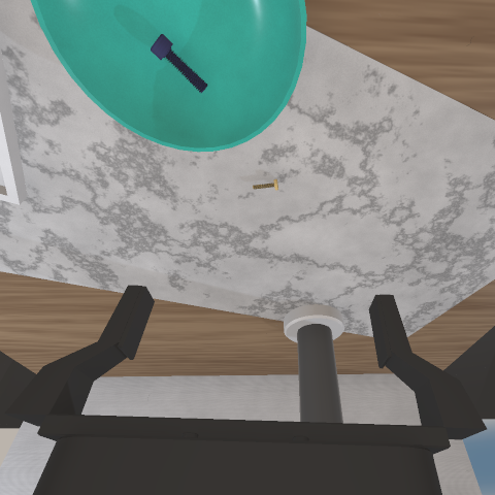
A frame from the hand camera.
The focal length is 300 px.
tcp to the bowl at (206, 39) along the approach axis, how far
around 0.145m
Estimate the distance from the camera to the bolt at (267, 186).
around 0.270m
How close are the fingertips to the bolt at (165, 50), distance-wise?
around 0.160m
